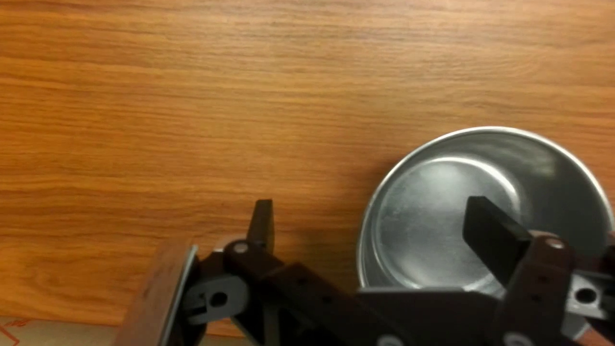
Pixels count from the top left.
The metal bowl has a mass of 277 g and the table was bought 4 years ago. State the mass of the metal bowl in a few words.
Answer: 277 g
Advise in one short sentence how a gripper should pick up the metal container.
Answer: Pinch its thin rim with one finger inside and one outside, then lift it straight up.
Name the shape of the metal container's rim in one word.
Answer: Round
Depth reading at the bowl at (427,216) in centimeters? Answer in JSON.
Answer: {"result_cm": 22.2}
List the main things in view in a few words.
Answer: Metal bowl, wooden table, black gripper
